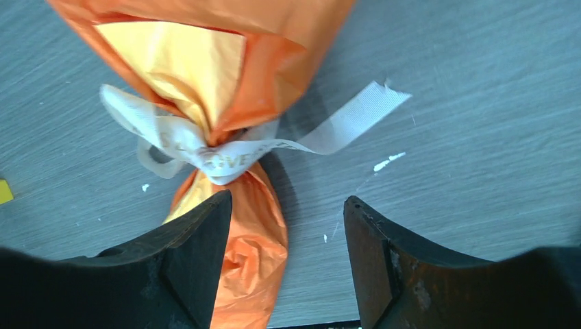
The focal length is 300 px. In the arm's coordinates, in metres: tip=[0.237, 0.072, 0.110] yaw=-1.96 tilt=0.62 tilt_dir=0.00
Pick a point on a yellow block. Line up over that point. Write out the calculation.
Yellow block: at (7, 197)
Going straight down, the gripper lands at: (321, 149)
Offset right in the picture ≈ -0.366 m
Offset up in the picture ≈ -0.080 m
Picture right, in the arm's axes = (cos(yaw), sin(yaw)) = (cos(-1.96), sin(-1.96)) = (-0.379, -0.925)
Picture up, in the arm's axes = (-sin(yaw), cos(yaw)) = (0.925, -0.379)
Move = offset right × picture right + offset up × picture up = -0.366 × (-0.379, -0.925) + (-0.080) × (0.925, -0.379) = (0.065, 0.369) m
Goal = tip + move = (0.237, 0.072) + (0.065, 0.369) = (0.302, 0.441) m
Distance to move = √(0.065² + 0.369²) = 0.375 m
Already lined up (within 0.02 m)? 0.375 ≥ 0.02, so no
